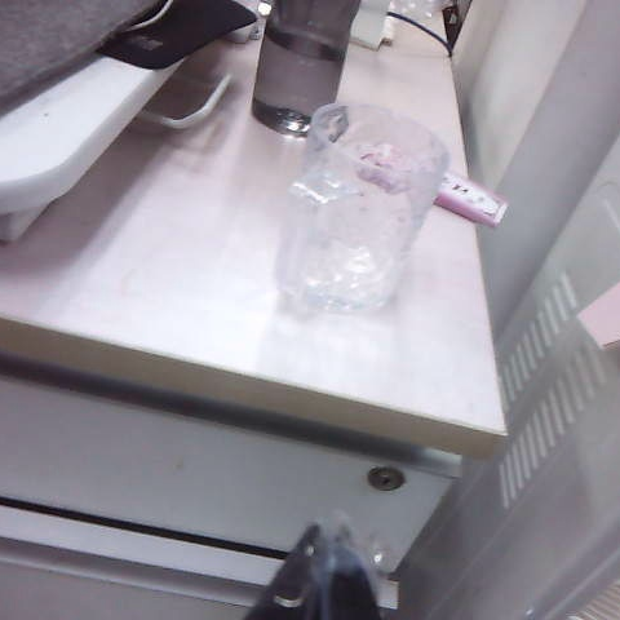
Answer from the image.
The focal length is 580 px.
Sideways and up-down adjustment to point the claw at the black cap, in cm? Roughly is fine. Tell me briefly.
=> Roughly 14 cm to the left and 5 cm up.
How much farther forward along the tool axis is the black cap than the fingertips, in cm? Roughly is fine. Tell me briefly.
=> Approx. 41 cm.
